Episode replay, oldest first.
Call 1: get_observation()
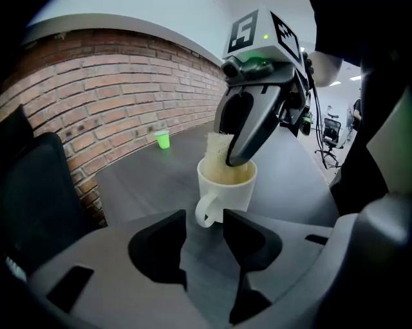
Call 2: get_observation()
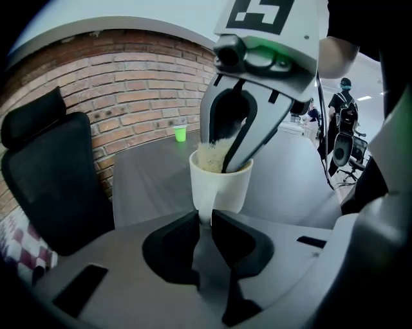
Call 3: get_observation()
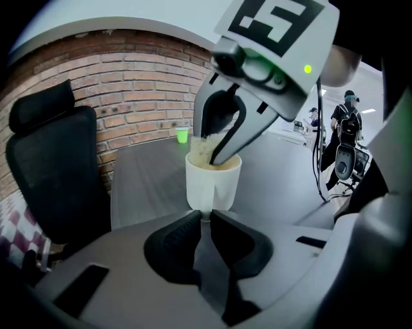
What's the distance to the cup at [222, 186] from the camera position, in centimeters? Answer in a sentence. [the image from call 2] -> Its depth is about 11.4 cm.
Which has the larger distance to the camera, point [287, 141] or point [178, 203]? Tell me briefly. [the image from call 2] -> Farther: point [287, 141]
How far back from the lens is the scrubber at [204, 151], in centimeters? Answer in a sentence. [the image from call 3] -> It's 13.3 cm away.
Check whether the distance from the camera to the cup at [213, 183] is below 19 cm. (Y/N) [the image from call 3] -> Y
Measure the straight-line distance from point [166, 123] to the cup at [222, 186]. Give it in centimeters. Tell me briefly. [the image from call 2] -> Around 64.0 cm, point to point.
